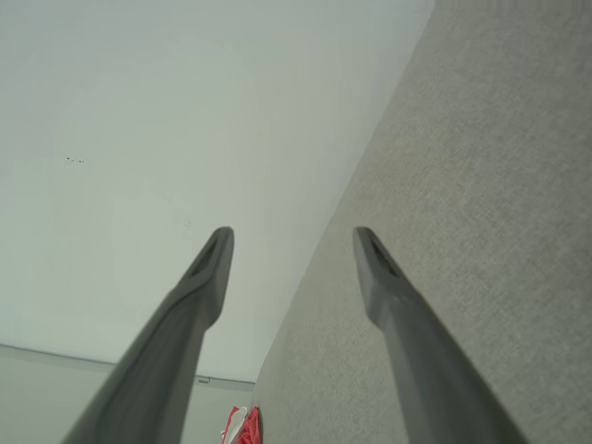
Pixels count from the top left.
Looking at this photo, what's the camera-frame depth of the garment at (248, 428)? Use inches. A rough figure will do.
approximately 21 in

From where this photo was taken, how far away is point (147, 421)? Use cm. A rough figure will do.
approximately 5 cm

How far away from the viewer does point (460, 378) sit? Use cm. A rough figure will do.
approximately 6 cm

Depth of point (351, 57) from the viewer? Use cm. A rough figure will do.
approximately 54 cm

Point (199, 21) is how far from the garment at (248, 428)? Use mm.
approximately 725 mm

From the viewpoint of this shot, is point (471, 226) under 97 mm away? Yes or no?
no

